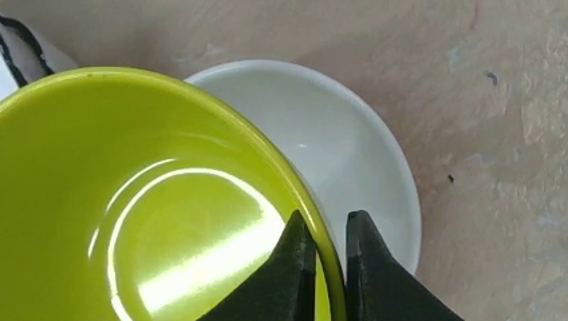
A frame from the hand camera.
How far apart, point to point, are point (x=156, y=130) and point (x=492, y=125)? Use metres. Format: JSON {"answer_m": 0.139}
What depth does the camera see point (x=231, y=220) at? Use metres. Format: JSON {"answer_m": 0.170}
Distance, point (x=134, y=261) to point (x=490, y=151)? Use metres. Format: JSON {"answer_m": 0.143}
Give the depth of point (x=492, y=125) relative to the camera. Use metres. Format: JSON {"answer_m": 0.231}
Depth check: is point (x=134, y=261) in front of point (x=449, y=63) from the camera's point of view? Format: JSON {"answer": true}
